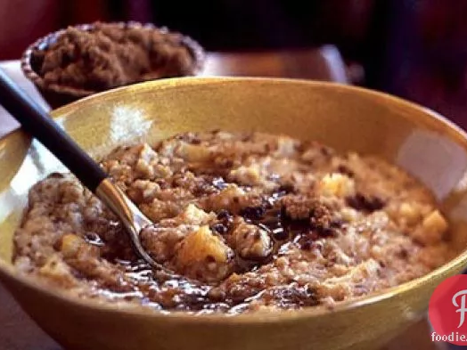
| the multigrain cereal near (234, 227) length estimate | 153 millimeters. |
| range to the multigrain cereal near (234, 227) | 418 millimeters. |
